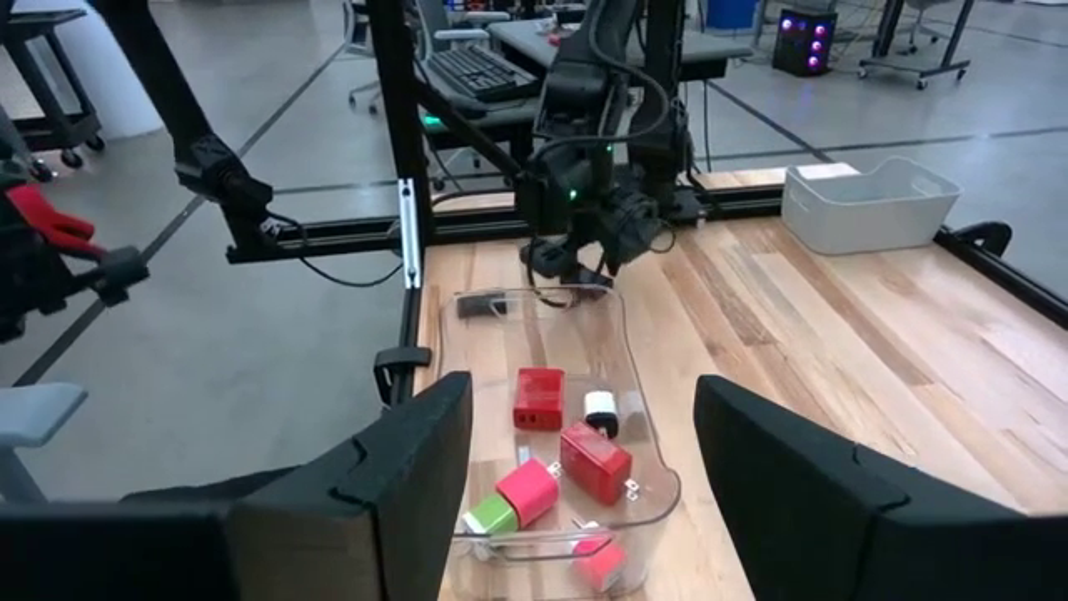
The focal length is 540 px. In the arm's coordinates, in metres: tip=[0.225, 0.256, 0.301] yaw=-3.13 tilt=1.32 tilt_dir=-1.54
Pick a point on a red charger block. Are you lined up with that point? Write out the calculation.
Red charger block: at (594, 461)
Spot straight below the gripper: below the image
Gap right in the image ≈ 0.020 m
Gap up in the image ≈ 0.203 m
Image right, in the arm's axes = (cos(yaw), sin(yaw)) = (cos(-3.13), sin(-3.13)) = (-1.000, -0.012)
Image up, in the arm's axes = (-sin(yaw), cos(yaw)) = (0.012, -1.000)
Move = gap right × image right + gap up × image up = 0.020 × (-1.000, -0.012) + 0.203 × (0.012, -1.000) = (-0.018, -0.203) m
Goal = tip + move = (0.225, 0.256) + (-0.018, -0.203) = (0.207, 0.053) m
Distance to move = √((-0.018)² + (-0.203)²) = 0.204 m
Lined up (within 0.02 m)? 0.204 ≥ 0.02, so no
